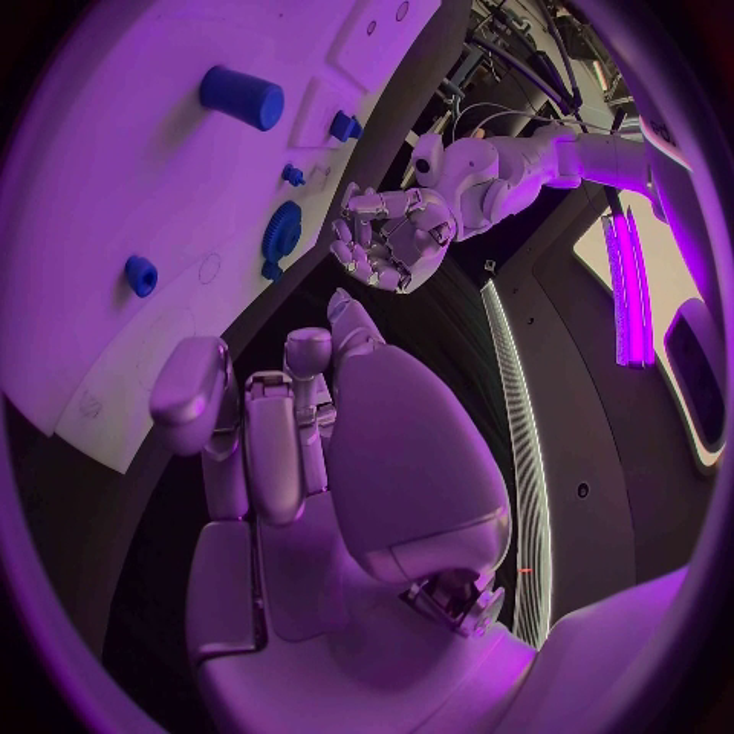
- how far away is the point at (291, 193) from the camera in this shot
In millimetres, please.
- Its depth is about 184 millimetres.
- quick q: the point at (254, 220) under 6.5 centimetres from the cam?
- no
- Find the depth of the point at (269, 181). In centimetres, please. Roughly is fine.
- Close to 14 centimetres.
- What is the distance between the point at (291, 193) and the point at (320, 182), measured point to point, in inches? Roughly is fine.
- That's roughly 3 inches.
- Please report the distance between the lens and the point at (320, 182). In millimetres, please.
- Roughly 228 millimetres.
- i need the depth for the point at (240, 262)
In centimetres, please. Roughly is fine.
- Depth: 17 centimetres.
